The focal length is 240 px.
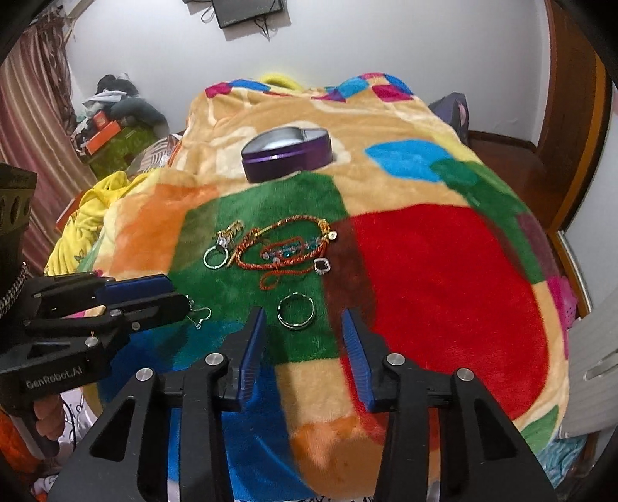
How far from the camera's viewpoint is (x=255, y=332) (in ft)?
0.31

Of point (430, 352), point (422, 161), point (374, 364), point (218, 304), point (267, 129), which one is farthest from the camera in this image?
point (267, 129)

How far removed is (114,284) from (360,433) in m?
0.17

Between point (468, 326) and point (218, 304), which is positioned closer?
point (468, 326)

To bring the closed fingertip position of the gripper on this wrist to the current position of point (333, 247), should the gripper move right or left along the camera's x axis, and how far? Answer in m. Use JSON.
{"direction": "right", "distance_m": 0.020}

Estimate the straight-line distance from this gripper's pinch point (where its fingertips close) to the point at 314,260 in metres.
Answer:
0.04

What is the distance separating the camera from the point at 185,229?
0.667ft

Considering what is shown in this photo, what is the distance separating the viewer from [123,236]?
7.48 inches

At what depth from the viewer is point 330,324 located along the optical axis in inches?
5.04

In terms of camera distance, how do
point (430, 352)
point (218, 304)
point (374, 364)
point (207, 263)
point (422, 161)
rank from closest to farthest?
point (374, 364), point (430, 352), point (218, 304), point (207, 263), point (422, 161)

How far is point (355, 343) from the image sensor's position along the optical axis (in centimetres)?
9.2

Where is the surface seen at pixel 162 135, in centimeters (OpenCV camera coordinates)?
(-112.8, -97.7, 152.1)

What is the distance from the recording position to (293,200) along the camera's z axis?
0.675 feet

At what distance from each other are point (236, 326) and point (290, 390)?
0.160ft

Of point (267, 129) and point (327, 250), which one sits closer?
point (327, 250)

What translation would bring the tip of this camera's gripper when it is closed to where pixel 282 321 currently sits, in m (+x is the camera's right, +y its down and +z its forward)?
(-0.012, 0.000, 0.001)

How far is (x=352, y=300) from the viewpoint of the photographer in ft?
0.44

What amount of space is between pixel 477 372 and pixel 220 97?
81.4cm

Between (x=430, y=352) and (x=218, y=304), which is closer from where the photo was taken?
(x=430, y=352)

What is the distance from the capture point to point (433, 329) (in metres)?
0.11

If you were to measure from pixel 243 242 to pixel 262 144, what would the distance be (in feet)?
0.54

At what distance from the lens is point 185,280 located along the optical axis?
16.4 centimetres

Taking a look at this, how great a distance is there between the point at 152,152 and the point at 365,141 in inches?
46.29

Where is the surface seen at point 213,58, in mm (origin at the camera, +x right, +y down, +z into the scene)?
(-567, -1265, 1064)

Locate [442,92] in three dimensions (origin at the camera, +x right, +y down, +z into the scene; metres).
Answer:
(0.923, -1.063, 1.077)

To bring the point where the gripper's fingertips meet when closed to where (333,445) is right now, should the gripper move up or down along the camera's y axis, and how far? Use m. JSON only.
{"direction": "down", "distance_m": 0.060}
